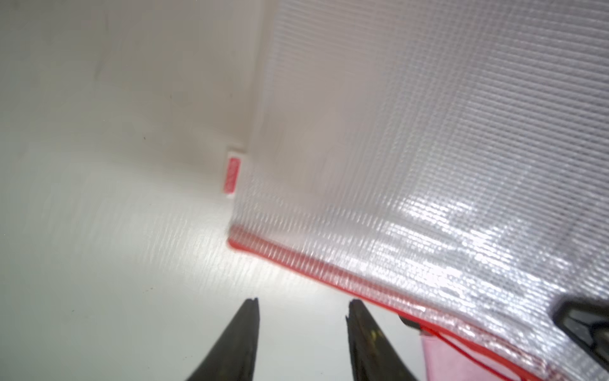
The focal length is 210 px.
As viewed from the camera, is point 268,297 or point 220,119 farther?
point 268,297

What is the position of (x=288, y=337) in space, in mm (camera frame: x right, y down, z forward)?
(-13, 122, 188)

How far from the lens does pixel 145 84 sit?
0.392 ft

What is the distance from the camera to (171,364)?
0.162m

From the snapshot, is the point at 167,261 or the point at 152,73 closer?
the point at 152,73

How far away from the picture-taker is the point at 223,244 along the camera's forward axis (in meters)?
0.154

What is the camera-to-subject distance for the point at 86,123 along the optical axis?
11.6cm

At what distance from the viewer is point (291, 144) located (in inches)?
5.78

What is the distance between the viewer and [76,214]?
12.4 centimetres

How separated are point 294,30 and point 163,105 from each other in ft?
0.293

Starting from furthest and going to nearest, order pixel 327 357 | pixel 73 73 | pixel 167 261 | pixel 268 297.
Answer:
pixel 327 357, pixel 268 297, pixel 167 261, pixel 73 73

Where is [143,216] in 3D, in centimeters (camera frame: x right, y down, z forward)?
(-10.1, 1.6, 13.4)

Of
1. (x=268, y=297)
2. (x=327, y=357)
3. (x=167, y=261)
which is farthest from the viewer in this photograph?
(x=327, y=357)

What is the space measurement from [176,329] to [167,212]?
0.085m

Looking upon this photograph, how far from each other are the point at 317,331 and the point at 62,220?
0.651 feet

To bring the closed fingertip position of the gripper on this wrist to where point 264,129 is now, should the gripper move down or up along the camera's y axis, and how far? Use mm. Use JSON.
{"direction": "up", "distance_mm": 88}

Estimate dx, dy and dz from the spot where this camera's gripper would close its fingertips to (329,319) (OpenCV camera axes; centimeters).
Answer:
(2.3, 6.0, 9.9)

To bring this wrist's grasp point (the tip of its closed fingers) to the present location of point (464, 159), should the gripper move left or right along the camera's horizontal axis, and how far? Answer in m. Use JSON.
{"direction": "right", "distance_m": 0.089}

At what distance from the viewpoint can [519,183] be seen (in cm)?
11.1

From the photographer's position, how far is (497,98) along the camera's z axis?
4.33 inches

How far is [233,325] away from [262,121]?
0.108 m

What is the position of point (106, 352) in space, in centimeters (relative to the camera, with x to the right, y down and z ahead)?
(-13.6, 10.5, 14.6)

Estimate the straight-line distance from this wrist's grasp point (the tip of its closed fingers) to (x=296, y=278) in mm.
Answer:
82

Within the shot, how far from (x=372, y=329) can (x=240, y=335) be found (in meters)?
0.046

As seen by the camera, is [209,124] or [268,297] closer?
[209,124]

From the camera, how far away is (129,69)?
11.6 cm
